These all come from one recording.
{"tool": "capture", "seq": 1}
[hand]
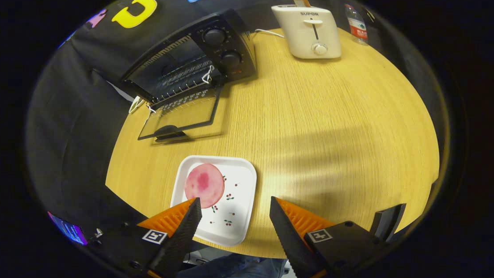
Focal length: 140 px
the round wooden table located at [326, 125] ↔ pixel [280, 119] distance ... 3.0 inches
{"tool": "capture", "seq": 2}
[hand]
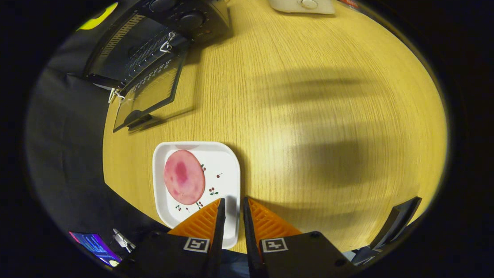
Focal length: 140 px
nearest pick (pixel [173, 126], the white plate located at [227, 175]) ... the white plate located at [227, 175]
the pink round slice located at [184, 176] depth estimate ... 6.4 inches
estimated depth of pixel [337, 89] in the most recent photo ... 4.6 inches
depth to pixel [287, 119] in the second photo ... 5.4 inches
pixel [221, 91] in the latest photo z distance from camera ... 6.7 inches
